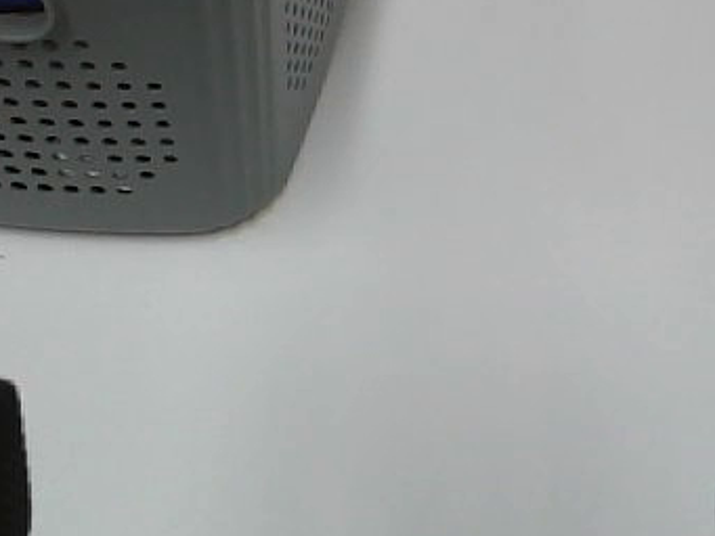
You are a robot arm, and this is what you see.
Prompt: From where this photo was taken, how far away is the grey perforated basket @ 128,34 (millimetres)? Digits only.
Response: 337

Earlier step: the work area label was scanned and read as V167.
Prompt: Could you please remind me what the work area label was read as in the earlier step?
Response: The work area label was read as V167.

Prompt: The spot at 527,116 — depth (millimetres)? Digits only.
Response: 486

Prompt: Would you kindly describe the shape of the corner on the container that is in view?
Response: The container's corner is rounded.

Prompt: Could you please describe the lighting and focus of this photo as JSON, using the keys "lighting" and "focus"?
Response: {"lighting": "bright and diffuse", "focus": "slightly soft"}

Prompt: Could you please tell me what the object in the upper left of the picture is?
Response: A grey perforated plastic basket

